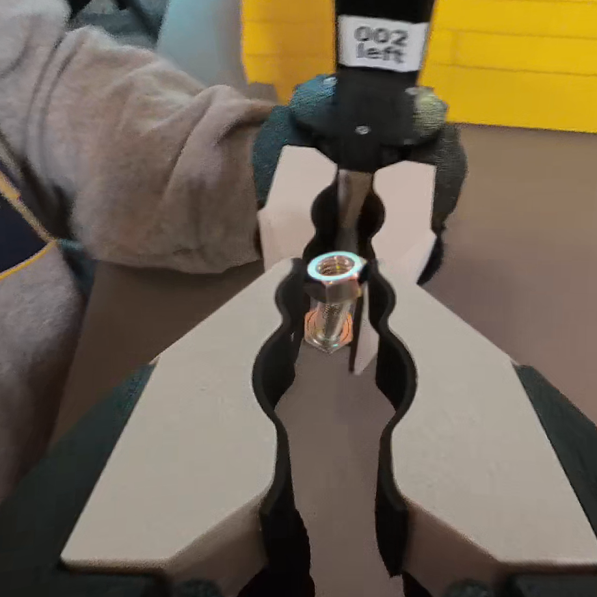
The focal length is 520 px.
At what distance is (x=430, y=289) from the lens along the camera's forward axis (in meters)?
0.320

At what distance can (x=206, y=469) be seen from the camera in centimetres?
7.7

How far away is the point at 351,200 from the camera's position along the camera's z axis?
9.72 inches

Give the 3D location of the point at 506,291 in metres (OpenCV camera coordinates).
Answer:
(0.129, -0.004, 0.312)

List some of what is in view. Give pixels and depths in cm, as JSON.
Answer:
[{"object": "nut", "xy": [333, 275], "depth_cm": 14.9}, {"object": "bolt", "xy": [326, 328], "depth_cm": 16.7}]

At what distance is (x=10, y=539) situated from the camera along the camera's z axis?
6.9 centimetres

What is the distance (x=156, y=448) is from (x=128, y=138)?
0.949 feet

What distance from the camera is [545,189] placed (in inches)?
13.78

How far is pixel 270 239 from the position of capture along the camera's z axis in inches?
7.91

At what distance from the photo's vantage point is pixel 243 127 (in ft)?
1.059

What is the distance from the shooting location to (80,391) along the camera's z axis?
0.315 meters

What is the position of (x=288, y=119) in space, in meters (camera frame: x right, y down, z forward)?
(-0.003, -0.083, 0.247)
